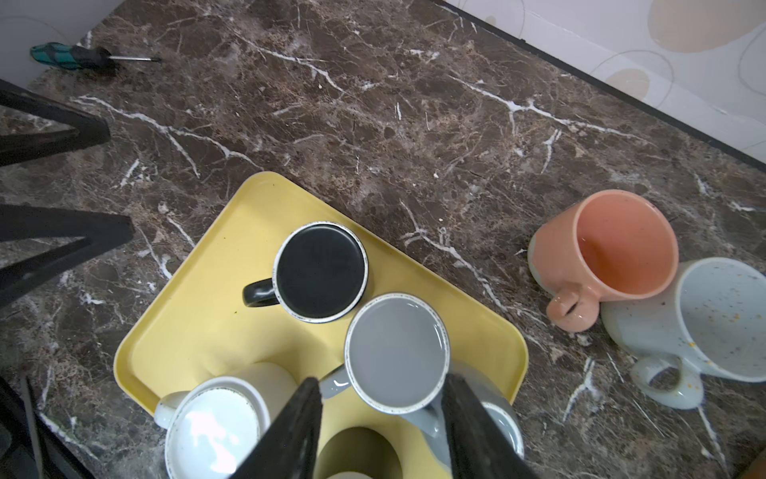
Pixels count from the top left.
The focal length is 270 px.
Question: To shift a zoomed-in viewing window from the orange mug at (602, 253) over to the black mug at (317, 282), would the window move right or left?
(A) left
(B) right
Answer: A

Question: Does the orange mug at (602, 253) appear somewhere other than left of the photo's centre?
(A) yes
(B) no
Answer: A

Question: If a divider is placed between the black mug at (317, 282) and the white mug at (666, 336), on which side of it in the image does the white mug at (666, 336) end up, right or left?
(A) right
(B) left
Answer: A

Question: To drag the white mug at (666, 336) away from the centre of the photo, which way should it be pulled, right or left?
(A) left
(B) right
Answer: B

